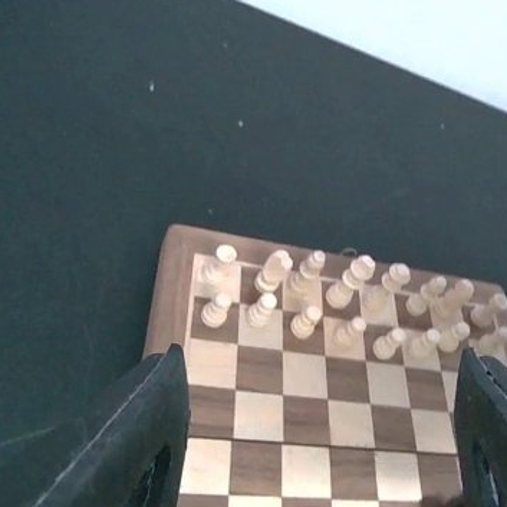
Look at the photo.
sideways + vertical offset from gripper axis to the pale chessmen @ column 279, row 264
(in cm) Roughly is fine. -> left by 3 and down by 13
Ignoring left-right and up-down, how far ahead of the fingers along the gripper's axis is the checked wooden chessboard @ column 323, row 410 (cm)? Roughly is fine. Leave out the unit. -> 19
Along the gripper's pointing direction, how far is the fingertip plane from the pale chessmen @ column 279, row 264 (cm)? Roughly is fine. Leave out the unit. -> 24
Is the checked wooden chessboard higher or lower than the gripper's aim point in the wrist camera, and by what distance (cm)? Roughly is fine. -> down by 21
